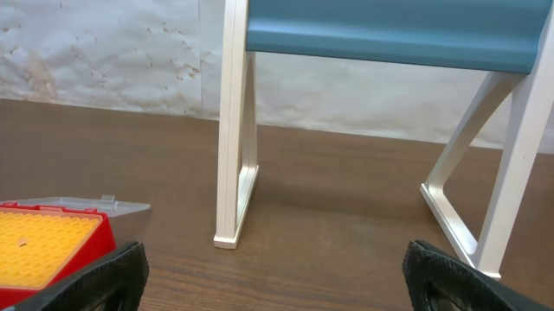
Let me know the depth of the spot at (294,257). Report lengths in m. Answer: 0.324
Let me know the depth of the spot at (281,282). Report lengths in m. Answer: 0.295
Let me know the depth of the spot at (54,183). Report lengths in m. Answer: 0.413
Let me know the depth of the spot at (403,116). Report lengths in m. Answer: 0.605
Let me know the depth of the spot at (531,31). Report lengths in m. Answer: 0.245
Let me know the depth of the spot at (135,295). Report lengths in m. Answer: 0.090
